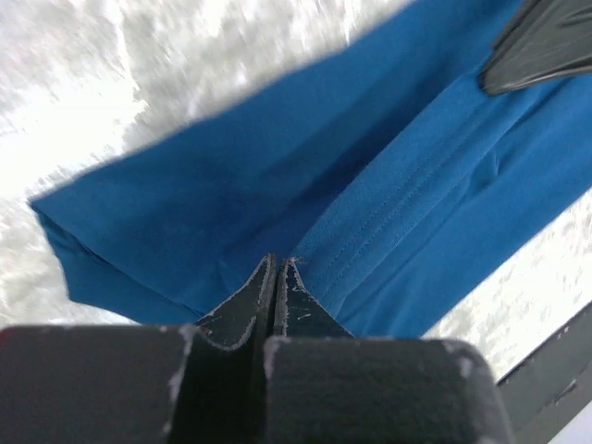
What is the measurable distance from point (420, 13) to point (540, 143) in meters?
0.138

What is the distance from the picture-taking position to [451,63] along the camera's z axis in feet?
0.745

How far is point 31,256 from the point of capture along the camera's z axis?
0.584 ft

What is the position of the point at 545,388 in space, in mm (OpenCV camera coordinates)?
(256, 167, 366)

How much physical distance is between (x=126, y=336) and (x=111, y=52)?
18.1cm

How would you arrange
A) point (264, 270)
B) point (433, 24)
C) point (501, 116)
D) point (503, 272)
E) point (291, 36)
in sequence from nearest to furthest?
point (264, 270), point (501, 116), point (291, 36), point (433, 24), point (503, 272)

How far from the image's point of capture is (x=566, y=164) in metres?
0.294

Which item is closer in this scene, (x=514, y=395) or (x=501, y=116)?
(x=501, y=116)

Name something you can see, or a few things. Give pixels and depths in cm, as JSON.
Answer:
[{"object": "blue cloth", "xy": [388, 185], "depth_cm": 17.0}]

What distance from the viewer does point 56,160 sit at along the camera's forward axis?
0.566 feet

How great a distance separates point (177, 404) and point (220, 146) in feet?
0.558

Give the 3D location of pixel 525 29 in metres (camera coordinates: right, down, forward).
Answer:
(0.098, -0.083, 0.152)

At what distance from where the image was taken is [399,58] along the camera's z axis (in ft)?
0.725

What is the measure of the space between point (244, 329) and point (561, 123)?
30.3cm

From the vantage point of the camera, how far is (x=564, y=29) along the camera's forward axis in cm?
14.8

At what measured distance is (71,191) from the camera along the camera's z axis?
174mm

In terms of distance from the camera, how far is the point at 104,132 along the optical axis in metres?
0.177

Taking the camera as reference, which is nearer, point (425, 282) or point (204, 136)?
point (204, 136)
